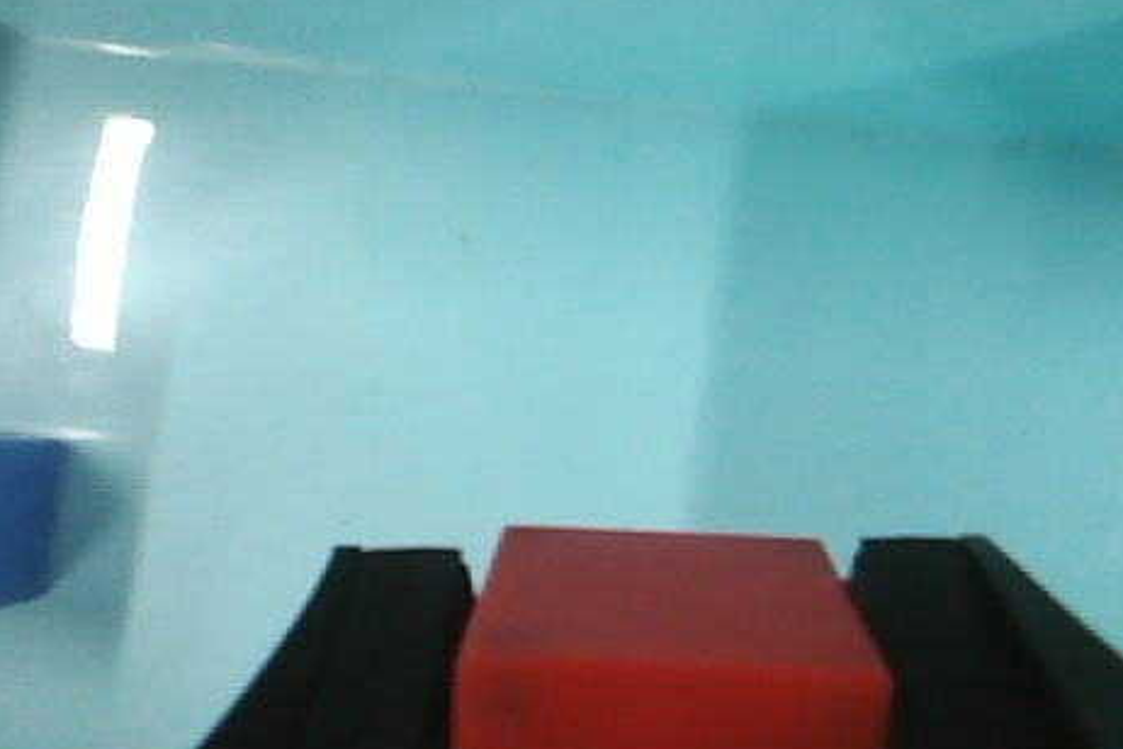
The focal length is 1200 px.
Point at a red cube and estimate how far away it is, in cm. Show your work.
Pixel: (669, 706)
Edges: (455, 723), (888, 723)
Apparent size = 888 − 455 = 433 px
True size ≈ 3.2 cm
Distance from the camera = focal length × true size ÷ apparent size = 1200 × 3.2 ÷ 433 = 8.9 cm
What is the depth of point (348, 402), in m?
0.272
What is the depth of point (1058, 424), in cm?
26.2
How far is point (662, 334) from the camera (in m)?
0.270
